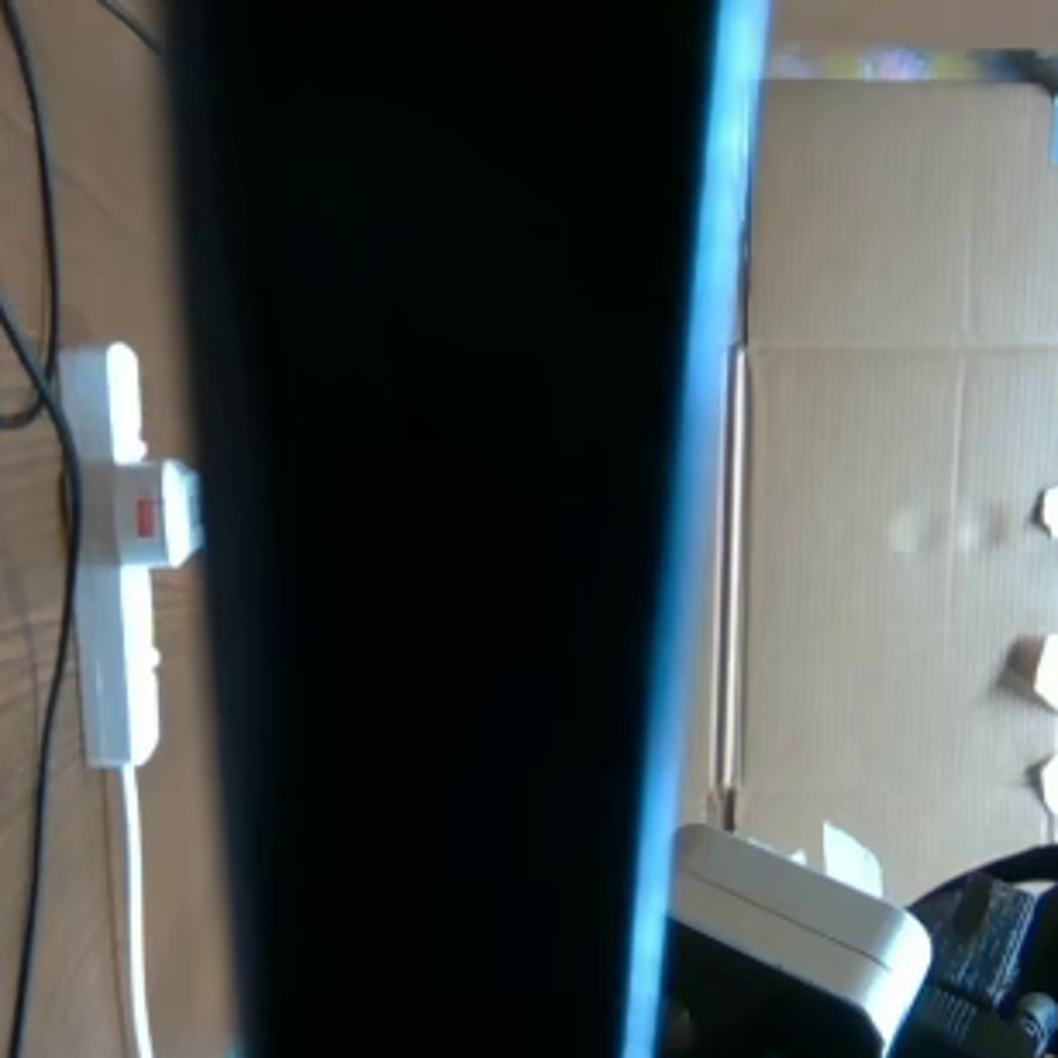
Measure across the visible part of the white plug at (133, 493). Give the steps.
Actual span ~ 20.2 cm
Edges: (125, 345), (148, 754)
Span in the image = sqrt((148 - 125)**2 + (754 - 345)**2) = 410 px
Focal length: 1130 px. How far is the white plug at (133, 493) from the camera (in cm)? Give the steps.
Distance from the camera = focal length * actual span / span in the image = 1130 * 20.2 / 410 = 55.7 cm
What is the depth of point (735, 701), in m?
0.984
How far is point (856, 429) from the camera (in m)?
0.953
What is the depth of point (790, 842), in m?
1.016
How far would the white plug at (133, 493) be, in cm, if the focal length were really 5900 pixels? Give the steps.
Distance from the camera = focal length * actual span / span in the image = 5900 * 20.2 / 410 = 290.7 cm
